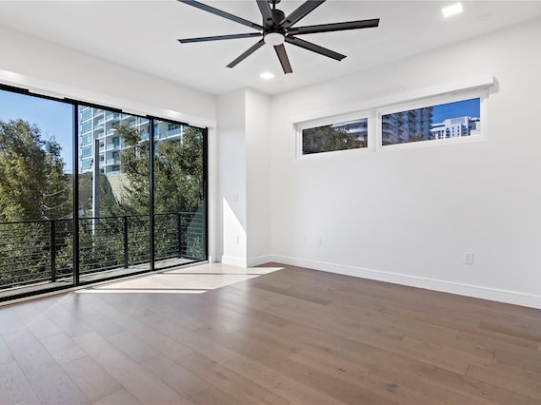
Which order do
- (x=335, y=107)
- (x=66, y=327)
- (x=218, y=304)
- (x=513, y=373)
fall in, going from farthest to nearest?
(x=335, y=107) → (x=218, y=304) → (x=66, y=327) → (x=513, y=373)

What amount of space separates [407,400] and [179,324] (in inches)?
73.4

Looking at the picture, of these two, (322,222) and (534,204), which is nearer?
(534,204)

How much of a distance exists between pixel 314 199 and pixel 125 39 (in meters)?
3.11

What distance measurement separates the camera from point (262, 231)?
516 centimetres

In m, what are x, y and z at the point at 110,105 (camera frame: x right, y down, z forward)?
(-2.03, -1.24, 4.03)

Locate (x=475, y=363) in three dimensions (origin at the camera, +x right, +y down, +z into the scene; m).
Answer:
(1.34, 1.05, 1.98)

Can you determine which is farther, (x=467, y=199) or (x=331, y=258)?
(x=331, y=258)

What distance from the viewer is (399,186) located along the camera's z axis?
12.6ft

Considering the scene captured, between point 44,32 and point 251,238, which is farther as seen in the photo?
point 251,238

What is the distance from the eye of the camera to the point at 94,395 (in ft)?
5.80

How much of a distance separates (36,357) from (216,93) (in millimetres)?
4237

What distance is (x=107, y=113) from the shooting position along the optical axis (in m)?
4.15

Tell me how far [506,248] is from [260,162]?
347 cm

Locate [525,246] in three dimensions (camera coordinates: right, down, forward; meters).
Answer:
(2.53, 0.44, 2.99)

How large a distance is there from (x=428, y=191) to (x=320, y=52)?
2.00 meters

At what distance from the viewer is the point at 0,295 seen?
3379 mm

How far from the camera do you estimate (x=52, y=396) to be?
176 centimetres

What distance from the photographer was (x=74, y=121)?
3.81 meters

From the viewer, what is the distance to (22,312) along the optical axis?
3.07 metres

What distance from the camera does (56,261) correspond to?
3.76 metres

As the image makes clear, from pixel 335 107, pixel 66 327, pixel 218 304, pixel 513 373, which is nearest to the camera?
pixel 513 373

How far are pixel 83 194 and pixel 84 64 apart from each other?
1.56m
